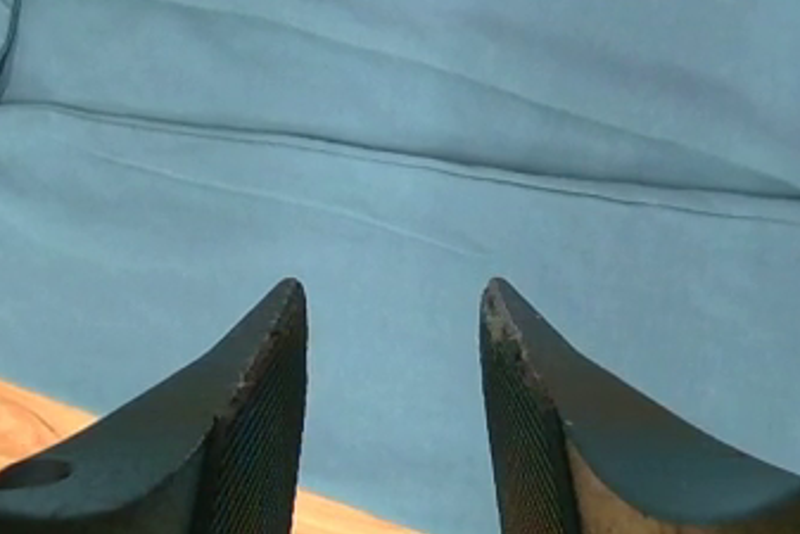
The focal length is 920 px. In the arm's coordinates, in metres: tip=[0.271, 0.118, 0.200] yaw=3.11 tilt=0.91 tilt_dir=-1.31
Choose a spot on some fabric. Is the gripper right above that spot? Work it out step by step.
Fabric: pixel (160, 41)
Spot straight below the gripper: (580, 228)
Offset right in the image ≈ -0.172 m
Offset up in the image ≈ 0.074 m
Image right, in the arm's axes = (cos(yaw), sin(yaw)) = (cos(3.11), sin(3.11)) = (-1.000, 0.032)
Image up, in the arm's axes = (-sin(yaw), cos(yaw)) = (-0.032, -1.000)
Move = offset right * image right + offset up * image up = -0.172 * (-1.000, 0.032) + 0.074 * (-0.032, -1.000) = (0.170, -0.080) m
Goal = tip + move = (0.271, 0.118) + (0.170, -0.080) = (0.441, 0.038) m
Distance to move = sqrt(0.170^2 + (-0.080)^2) = 0.188 m
Lined up (within 0.02 m)? 0.188 >= 0.02, so no
